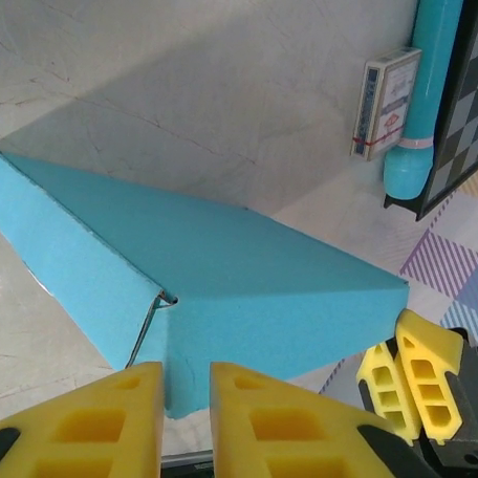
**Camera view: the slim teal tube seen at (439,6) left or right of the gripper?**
Confirmed: right.

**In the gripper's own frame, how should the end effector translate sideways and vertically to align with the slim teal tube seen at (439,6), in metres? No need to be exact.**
Move the gripper 0.21 m right and 0.09 m up.

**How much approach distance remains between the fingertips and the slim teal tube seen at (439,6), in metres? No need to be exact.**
0.32 m forward.

